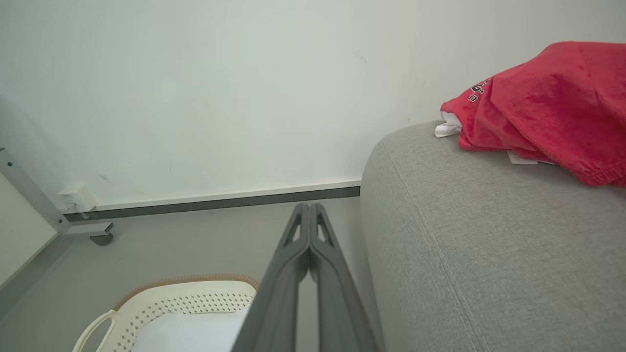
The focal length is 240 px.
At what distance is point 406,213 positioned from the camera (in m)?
0.302

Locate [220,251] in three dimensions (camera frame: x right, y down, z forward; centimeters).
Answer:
(-28.2, 17.3, 72.8)

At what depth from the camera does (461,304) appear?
195 mm

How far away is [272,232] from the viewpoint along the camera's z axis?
0.762 m

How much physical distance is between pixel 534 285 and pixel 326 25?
61.3 cm

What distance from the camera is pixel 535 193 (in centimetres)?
23.3

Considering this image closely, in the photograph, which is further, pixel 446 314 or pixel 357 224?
pixel 357 224

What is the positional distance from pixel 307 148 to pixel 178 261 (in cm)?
52.7

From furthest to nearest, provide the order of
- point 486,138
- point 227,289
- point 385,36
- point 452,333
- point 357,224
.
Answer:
point 357,224, point 385,36, point 227,289, point 486,138, point 452,333

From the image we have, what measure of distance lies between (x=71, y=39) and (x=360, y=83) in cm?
76.1

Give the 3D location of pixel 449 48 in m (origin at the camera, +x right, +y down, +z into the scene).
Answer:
(0.334, -0.356, 0.563)

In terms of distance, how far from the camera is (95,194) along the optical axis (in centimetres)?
88.1

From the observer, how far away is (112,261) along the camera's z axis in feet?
2.481

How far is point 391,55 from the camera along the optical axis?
1.898 feet

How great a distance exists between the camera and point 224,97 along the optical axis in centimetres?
65.5

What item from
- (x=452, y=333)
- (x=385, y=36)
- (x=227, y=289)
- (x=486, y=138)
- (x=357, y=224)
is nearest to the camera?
(x=452, y=333)

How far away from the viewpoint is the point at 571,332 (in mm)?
148

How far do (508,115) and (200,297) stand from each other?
0.591m

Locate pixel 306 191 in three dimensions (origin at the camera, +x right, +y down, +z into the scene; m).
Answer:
(-0.021, -0.011, 0.830)

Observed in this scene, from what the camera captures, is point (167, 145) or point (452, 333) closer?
point (452, 333)

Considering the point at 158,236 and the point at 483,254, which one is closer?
the point at 483,254

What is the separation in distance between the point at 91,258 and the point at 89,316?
25.7cm

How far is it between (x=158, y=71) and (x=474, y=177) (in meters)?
0.756
